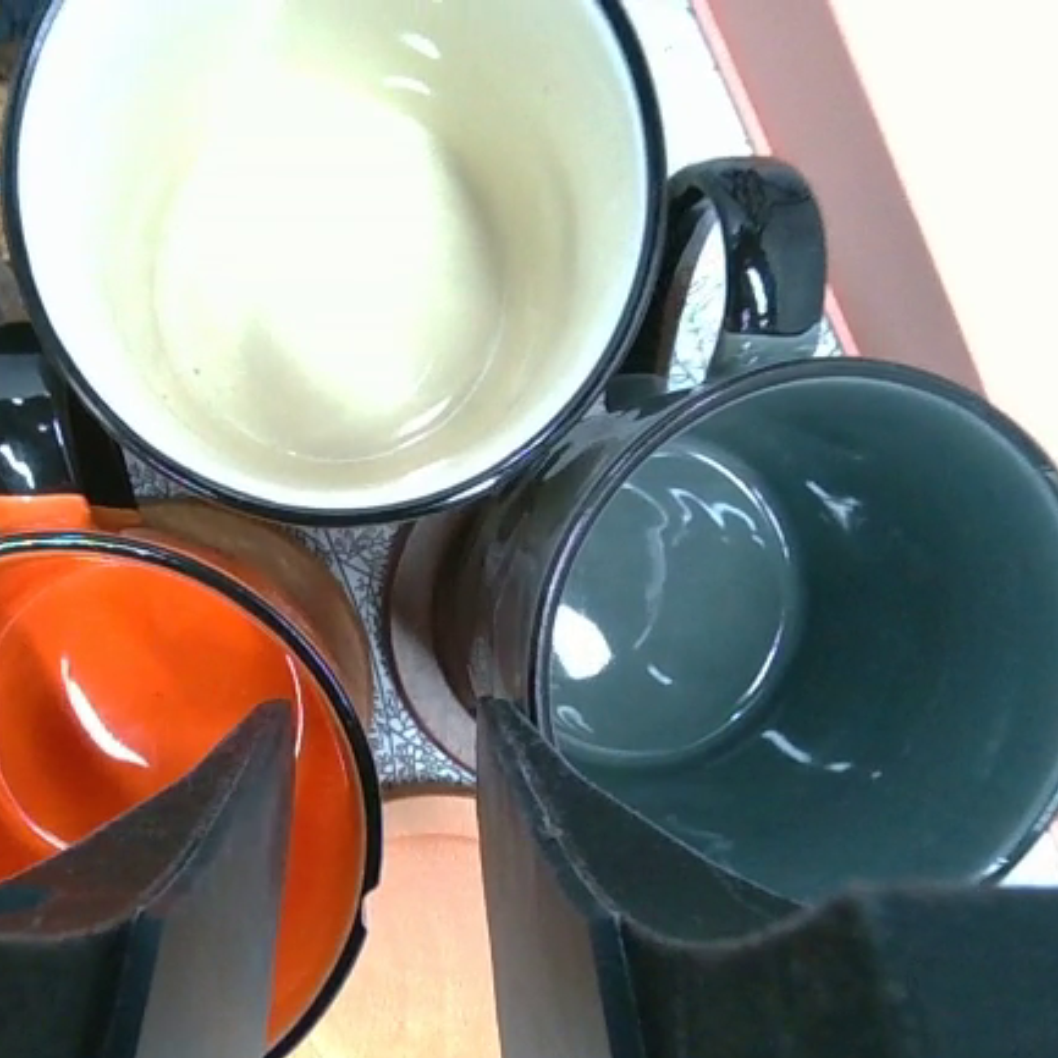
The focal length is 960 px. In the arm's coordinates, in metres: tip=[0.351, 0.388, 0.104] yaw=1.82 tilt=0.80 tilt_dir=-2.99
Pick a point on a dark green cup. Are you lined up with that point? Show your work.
Dark green cup: at (792, 597)
Going straight down, the gripper lands at: (358, 656)
Error right in the image ≈ 0.095 m
Error up in the image ≈ 0.014 m
Image right, in the arm's axes = (cos(yaw), sin(yaw)) = (cos(1.82), sin(1.82)) = (-0.247, 0.969)
Image up, in the arm's axes = (-sin(yaw), cos(yaw)) = (-0.969, -0.247)
Move = error right · image right + error up · image up = 0.095 · (-0.247, 0.969) + 0.014 · (-0.969, -0.247) = (-0.037, 0.089) m
Goal = tip + move = (0.351, 0.388) + (-0.037, 0.089) = (0.314, 0.477) m
Distance to move = √((-0.037)² + 0.089²) = 0.096 m
Lined up (within 0.02 m)? 0.096 ≥ 0.02, so no
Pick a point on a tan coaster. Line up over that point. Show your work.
Tan coaster: at (401, 1056)
Going straight down, the gripper lands at: (358, 656)
Error right in the image ≈ 0.012 m
Error up in the image ≈ -0.102 m
Image right, in the arm's axes = (cos(yaw), sin(yaw)) = (cos(1.82), sin(1.82)) = (-0.247, 0.969)
Image up, in the arm's axes = (-sin(yaw), cos(yaw)) = (-0.969, -0.247)
Move = error right · image right + error up · image up = 0.012 · (-0.247, 0.969) + (-0.102) · (-0.969, -0.247) = (0.096, 0.037) m
Goal = tip + move = (0.351, 0.388) + (0.096, 0.037) = (0.447, 0.425) m
Distance to move = √(0.096² + 0.037²) = 0.103 m
Lined up before the move (within 0.02 m)? 0.103 ≥ 0.02, so no
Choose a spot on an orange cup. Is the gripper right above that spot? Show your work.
Orange cup: at (37, 678)
Going straight down, the gripper lands at: (358, 656)
Error right in the image ≈ -0.069 m
Error up in the image ≈ -0.003 m
Image right, in the arm's axes = (cos(yaw), sin(yaw)) = (cos(1.82), sin(1.82)) = (-0.247, 0.969)
Image up, in the arm's axes = (-sin(yaw), cos(yaw)) = (-0.969, -0.247)
Move = error right · image right + error up · image up = -0.069 · (-0.247, 0.969) + (-0.003) · (-0.969, -0.247) = (0.020, -0.066) m
Goal = tip + move = (0.351, 0.388) + (0.020, -0.066) = (0.371, 0.322) m
Distance to move = √(0.020² + (-0.066)²) = 0.069 m
Lined up (within 0.02 m)? 0.069 ≥ 0.02, so no
